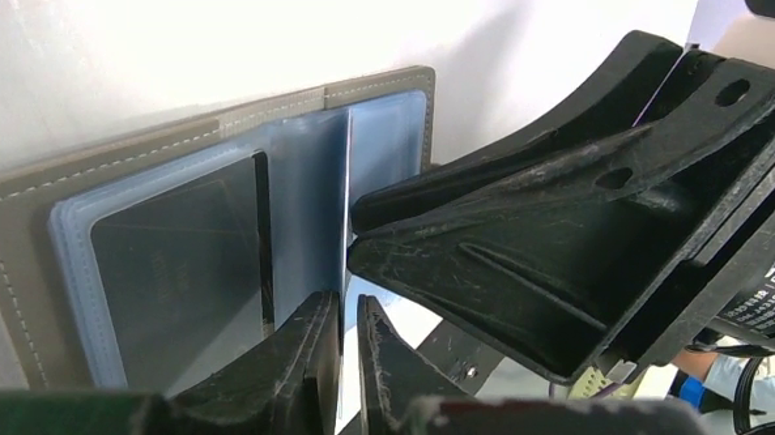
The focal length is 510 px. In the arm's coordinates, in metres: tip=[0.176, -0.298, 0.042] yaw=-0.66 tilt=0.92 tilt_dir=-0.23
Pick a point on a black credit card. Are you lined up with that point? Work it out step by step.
Black credit card: at (181, 254)
Where the gripper would land, going straight down: (282, 264)
Offset right in the image ≈ -0.033 m
Offset up in the image ≈ 0.020 m
Image right, in the arm's axes = (cos(yaw), sin(yaw)) = (cos(-0.66), sin(-0.66)) = (0.790, -0.613)
Image up, in the arm's axes = (-sin(yaw), cos(yaw)) = (0.613, 0.790)
Move = offset right * image right + offset up * image up = -0.033 * (0.790, -0.613) + 0.020 * (0.613, 0.790) = (-0.014, 0.036) m
Goal = tip + move = (0.176, -0.298) + (-0.014, 0.036) = (0.162, -0.262) m
Length of the move = sqrt((-0.014)^2 + 0.036^2) = 0.039 m
Lined up (within 0.02 m)? 0.039 >= 0.02, so no
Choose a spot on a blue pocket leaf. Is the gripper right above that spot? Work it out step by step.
Blue pocket leaf: at (306, 187)
Where the gripper would land, going straight down: (282, 264)
Offset right in the image ≈ 0.013 m
Offset up in the image ≈ 0.023 m
Image right, in the arm's axes = (cos(yaw), sin(yaw)) = (cos(-0.66), sin(-0.66)) = (0.790, -0.613)
Image up, in the arm's axes = (-sin(yaw), cos(yaw)) = (0.613, 0.790)
Move = offset right * image right + offset up * image up = 0.013 * (0.790, -0.613) + 0.023 * (0.613, 0.790) = (0.024, 0.010) m
Goal = tip + move = (0.176, -0.298) + (0.024, 0.010) = (0.200, -0.288) m
Length of the move = sqrt(0.024^2 + 0.010^2) = 0.026 m
Lined up (within 0.02 m)? 0.026 >= 0.02, so no
